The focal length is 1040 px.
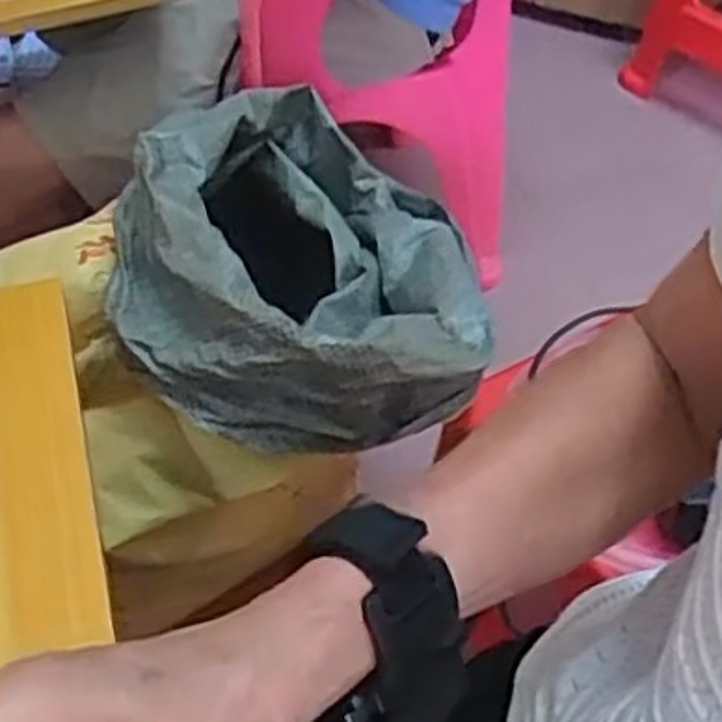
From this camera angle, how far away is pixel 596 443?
362mm

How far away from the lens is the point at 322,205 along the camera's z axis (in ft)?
2.836

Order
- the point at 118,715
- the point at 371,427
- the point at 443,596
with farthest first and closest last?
the point at 371,427 → the point at 443,596 → the point at 118,715

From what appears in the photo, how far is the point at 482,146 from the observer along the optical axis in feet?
4.158

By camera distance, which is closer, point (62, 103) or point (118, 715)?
point (118, 715)

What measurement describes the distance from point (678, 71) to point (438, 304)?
105.6 cm

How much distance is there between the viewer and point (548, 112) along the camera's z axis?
1624 millimetres

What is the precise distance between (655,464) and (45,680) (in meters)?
0.226

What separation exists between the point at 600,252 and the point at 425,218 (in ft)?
3.163

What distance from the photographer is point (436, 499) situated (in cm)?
33.4

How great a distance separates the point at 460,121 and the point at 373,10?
0.237 meters

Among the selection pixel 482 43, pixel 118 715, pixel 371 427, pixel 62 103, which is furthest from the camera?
pixel 482 43

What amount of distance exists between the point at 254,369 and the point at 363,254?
266mm

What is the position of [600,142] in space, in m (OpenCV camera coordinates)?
(0.376, -0.345, 1.681)

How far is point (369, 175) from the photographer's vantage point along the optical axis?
2.990 feet

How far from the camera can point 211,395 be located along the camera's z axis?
63.0 cm

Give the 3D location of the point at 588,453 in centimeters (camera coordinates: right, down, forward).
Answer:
(7.8, 3.2, 36.0)

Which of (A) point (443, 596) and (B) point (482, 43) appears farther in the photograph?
(B) point (482, 43)

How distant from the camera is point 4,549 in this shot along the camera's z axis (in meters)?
0.702

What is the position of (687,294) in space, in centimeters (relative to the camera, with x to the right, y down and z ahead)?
(10.9, -2.2, 35.7)

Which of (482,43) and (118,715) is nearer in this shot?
(118,715)

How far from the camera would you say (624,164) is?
1.713 m

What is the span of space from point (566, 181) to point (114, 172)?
0.921m
